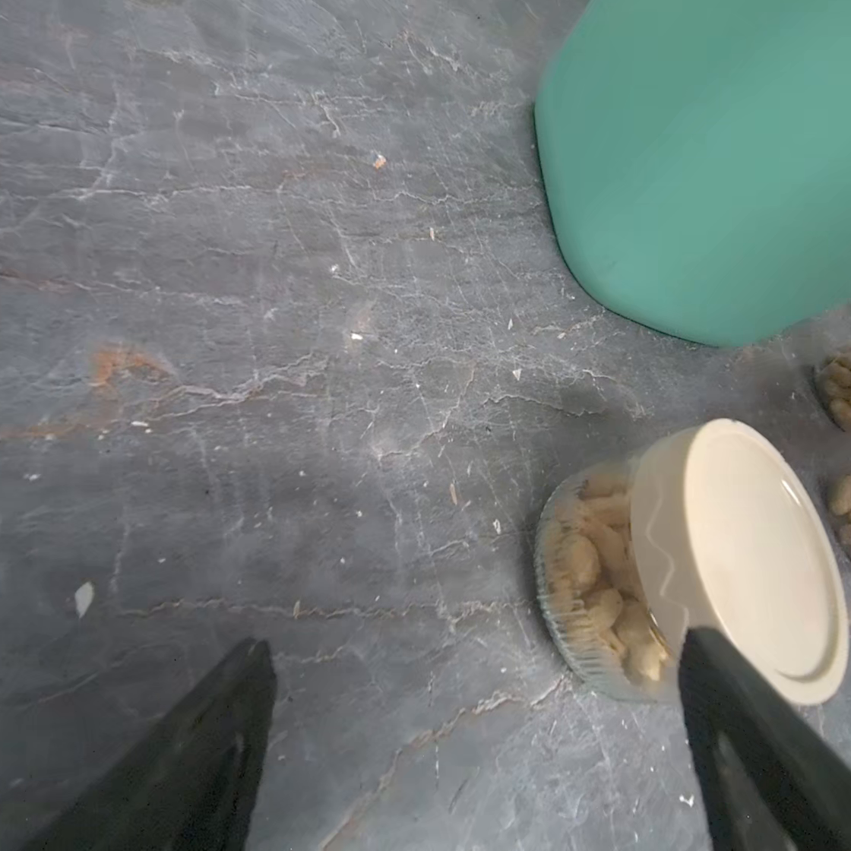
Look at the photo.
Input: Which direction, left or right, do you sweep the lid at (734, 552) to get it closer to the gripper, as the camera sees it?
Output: Left
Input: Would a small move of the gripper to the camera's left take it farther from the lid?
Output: Yes
